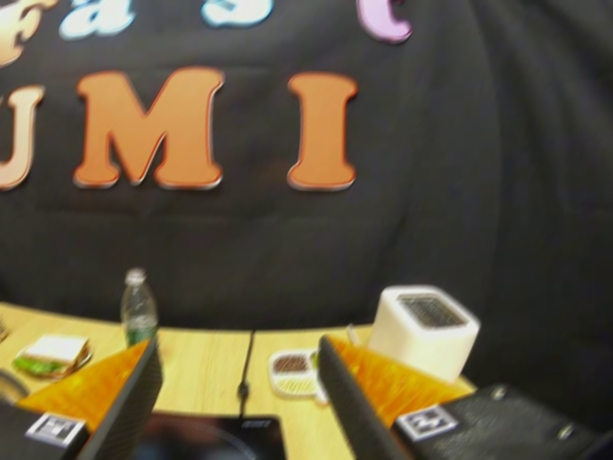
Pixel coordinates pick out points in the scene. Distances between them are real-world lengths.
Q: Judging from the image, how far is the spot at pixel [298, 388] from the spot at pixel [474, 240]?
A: Just about 0.657 meters.
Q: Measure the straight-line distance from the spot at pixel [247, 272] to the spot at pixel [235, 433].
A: 0.469 meters or so.
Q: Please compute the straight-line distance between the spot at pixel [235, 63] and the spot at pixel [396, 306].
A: Roughly 0.681 meters in a straight line.
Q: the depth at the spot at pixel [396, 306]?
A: It's about 0.529 meters away.
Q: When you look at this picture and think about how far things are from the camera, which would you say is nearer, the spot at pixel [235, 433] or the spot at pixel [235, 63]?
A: It looks like the spot at pixel [235, 433] is nearer.
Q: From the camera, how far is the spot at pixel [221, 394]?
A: Depth: 0.492 meters.
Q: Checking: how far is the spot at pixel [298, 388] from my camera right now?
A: 0.511 meters.
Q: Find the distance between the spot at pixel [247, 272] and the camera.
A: Roughly 0.769 meters from the viewpoint.
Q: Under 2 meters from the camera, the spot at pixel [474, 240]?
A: Yes.
